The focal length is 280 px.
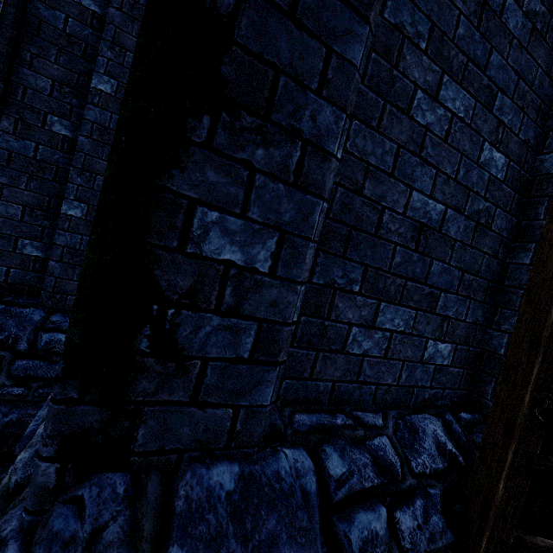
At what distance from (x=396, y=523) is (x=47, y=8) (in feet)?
18.4

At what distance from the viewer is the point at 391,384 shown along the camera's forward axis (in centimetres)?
195

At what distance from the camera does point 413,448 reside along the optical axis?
5.66ft

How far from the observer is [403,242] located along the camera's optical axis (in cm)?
180

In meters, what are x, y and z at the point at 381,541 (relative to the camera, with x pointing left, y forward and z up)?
(-0.48, 1.28, -1.22)

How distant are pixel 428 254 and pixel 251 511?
1.78 m

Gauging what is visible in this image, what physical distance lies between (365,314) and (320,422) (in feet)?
2.25

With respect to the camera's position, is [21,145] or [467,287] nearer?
[467,287]

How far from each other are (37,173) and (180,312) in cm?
365

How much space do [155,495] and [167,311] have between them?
648 millimetres

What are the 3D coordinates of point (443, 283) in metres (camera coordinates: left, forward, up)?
(-1.23, 2.03, -0.05)

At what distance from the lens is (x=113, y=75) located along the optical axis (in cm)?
323

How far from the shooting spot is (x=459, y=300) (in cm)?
214

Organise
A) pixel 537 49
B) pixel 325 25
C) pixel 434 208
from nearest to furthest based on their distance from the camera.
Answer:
pixel 325 25 < pixel 434 208 < pixel 537 49

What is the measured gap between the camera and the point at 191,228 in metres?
0.97

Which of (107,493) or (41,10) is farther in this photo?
(41,10)

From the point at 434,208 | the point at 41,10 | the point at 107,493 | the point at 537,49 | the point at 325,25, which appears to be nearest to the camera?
the point at 107,493

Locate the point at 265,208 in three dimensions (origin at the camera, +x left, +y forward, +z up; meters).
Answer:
(0.04, 1.08, 0.26)

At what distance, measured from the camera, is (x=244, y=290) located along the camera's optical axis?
109 cm

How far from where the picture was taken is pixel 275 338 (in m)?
1.17

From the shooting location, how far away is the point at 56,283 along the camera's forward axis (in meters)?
3.28

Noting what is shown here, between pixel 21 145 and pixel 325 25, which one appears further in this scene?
pixel 21 145

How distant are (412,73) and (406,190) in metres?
0.67
